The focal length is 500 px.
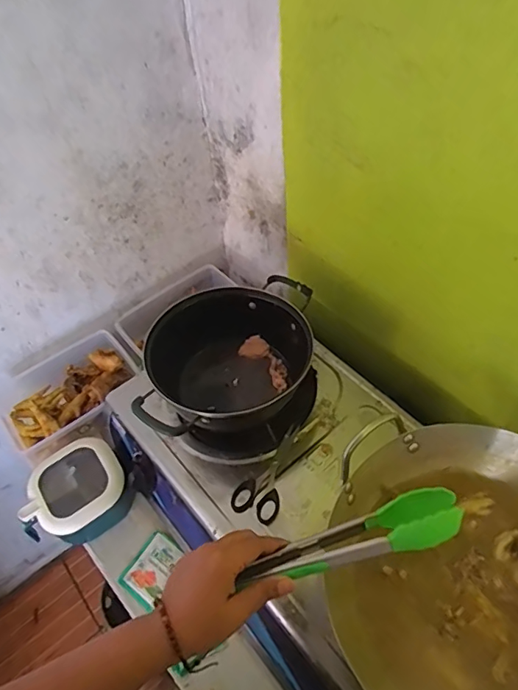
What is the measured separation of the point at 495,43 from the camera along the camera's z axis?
43.5 centimetres

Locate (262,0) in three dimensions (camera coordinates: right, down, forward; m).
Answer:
(0.004, -0.412, 0.600)

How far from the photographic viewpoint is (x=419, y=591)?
1.777 feet

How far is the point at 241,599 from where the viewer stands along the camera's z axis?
436mm

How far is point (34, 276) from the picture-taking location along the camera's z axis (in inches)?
32.93

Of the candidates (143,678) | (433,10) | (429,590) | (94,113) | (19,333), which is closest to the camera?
(143,678)

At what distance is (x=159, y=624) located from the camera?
41.6cm

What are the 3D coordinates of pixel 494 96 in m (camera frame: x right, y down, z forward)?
(0.220, -0.233, 0.470)

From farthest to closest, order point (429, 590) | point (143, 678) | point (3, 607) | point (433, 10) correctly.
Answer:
point (3, 607)
point (429, 590)
point (433, 10)
point (143, 678)

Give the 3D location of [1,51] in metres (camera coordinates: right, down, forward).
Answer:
(-0.323, -0.367, 0.629)

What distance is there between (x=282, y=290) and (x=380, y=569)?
55.2 centimetres

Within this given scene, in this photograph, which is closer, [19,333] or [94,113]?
[94,113]

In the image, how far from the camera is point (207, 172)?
3.013ft

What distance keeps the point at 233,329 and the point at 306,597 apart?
397 mm

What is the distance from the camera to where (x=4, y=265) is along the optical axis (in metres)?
0.790

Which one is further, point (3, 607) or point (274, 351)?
point (3, 607)

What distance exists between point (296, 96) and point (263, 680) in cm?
74.9

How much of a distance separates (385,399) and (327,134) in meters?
0.392

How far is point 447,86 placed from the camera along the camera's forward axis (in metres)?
0.500

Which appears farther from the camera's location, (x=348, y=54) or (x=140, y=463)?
(x=140, y=463)

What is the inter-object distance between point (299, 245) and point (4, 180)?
0.449 metres

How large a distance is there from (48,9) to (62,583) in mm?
1272

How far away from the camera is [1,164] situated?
2.281 ft
